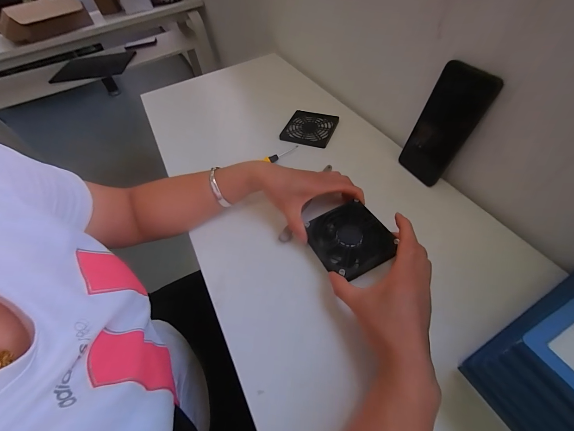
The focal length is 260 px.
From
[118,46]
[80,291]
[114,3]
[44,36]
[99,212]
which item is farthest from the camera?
[118,46]

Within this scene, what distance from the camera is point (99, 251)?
0.952 feet

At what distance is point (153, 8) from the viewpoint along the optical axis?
1.23 meters

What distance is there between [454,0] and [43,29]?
1445 millimetres

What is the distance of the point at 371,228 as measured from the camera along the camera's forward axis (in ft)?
1.15

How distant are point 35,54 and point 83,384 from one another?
1.56 metres

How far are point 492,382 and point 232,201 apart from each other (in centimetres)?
35.7

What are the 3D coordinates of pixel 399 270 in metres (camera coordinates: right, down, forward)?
(0.116, 0.057, 0.272)

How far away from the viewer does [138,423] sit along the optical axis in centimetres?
20.7

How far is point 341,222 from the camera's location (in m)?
0.36

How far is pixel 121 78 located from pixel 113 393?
2785 mm

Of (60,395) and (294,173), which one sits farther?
(294,173)

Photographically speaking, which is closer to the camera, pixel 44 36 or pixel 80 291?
pixel 80 291

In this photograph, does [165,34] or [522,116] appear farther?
[165,34]

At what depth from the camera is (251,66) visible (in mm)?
731

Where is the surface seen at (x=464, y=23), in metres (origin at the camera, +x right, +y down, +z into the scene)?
(0.249, -0.269, 0.369)

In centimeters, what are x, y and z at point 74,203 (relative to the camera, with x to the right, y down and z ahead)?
(-23.4, -1.4, 29.0)

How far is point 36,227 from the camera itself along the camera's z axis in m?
0.24

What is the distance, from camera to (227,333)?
12.38 inches

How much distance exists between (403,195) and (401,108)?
424 mm

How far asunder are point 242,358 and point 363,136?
1.429 feet

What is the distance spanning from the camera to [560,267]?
323 mm

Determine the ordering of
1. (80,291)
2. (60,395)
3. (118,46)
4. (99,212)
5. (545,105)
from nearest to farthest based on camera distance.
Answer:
(60,395) < (80,291) < (545,105) < (99,212) < (118,46)
